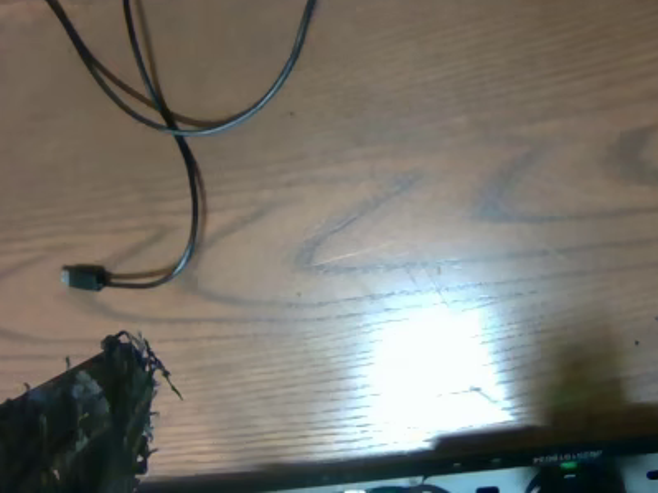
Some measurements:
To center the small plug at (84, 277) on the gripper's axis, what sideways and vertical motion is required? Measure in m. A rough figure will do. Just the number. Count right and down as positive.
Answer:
[-0.25, 0.16]
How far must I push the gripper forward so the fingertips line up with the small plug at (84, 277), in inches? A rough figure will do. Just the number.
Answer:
11
